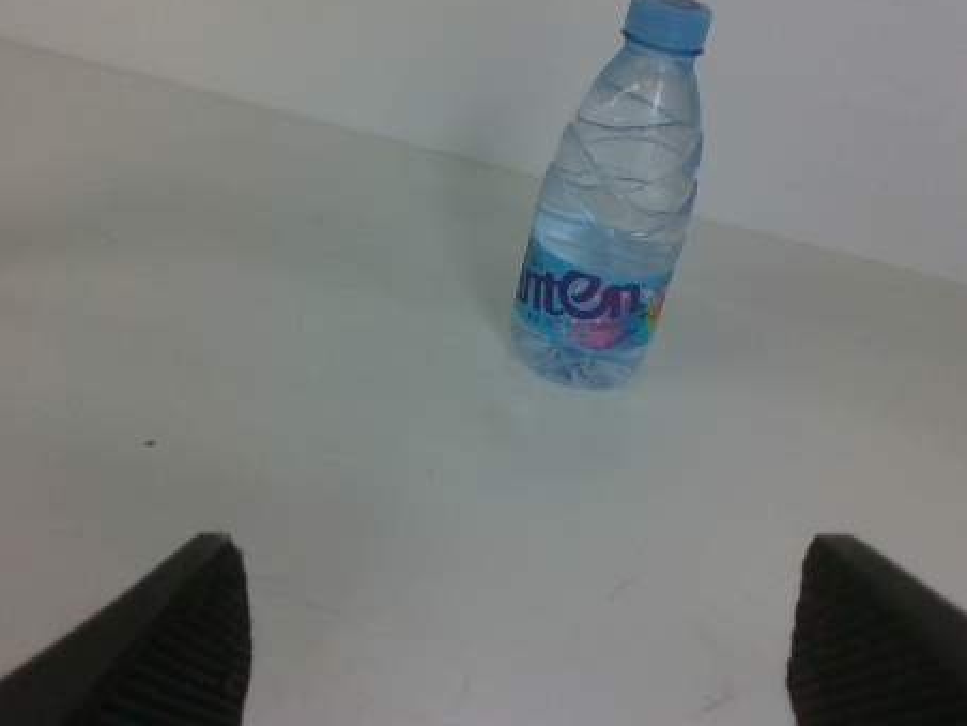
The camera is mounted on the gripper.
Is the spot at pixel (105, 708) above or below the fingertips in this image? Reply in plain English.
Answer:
In the image, the spot at pixel (105, 708) is below the fingertips.
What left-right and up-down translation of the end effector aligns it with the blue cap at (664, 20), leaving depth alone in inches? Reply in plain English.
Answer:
The move is 2.4 in to the right and 2.3 in up.
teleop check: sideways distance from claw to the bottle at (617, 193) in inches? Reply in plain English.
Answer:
It's 1.9 in to the right.
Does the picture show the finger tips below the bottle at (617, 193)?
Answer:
Yes.
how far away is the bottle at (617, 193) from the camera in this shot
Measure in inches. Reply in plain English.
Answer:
Approximately 15.0 in.
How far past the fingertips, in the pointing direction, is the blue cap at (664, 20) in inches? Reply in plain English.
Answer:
10.8 in.
